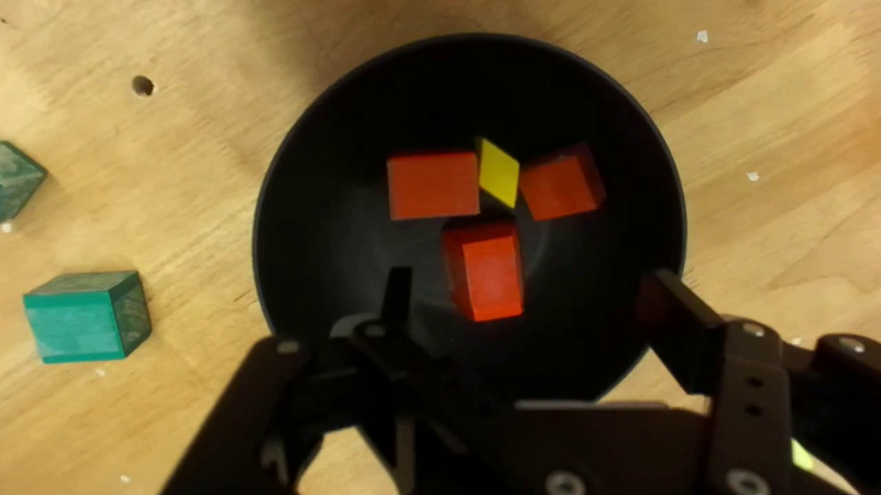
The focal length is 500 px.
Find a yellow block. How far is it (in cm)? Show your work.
Location: (499, 174)
Edges: (480, 173), (518, 173)
Size in pixels = 518 - 480 = 38 px
Physical size ≈ 1.7 cm
Distance = focal length * physical size / size in pixels = 500 * 1.7 / 38 = 22.4 cm
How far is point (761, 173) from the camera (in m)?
0.261
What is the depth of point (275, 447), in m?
0.085
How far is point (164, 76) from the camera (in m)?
0.233
